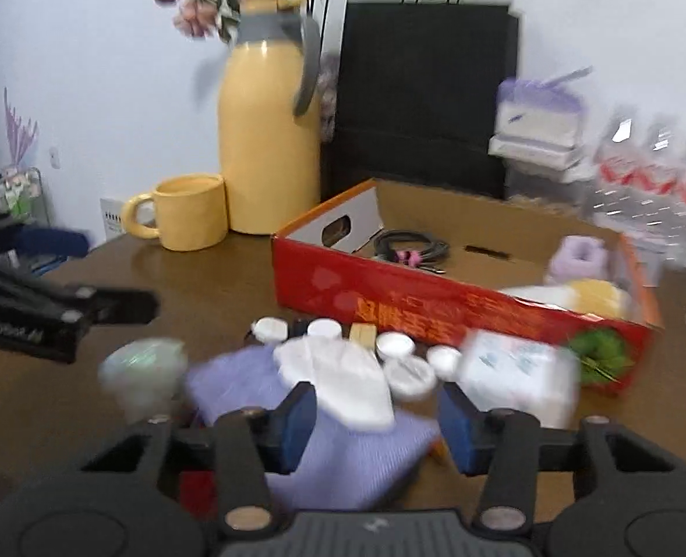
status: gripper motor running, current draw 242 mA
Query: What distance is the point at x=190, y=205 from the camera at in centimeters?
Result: 49.6 cm
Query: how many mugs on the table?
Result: There is one mug.
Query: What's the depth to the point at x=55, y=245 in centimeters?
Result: 23.6 cm
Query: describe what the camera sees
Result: A gripper is over a brown table with a purple cloth, a white cloth, some round white items and an open red cardboard box, with a yellow mug and jug, a black panel and plastic bottles behind.
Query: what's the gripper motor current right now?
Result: The gripper motor is drawing 242 mA.
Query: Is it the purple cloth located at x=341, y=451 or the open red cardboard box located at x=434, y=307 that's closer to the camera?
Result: the purple cloth
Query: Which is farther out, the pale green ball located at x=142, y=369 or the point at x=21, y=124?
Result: the point at x=21, y=124
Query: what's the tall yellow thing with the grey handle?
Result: a jug or thermos flask
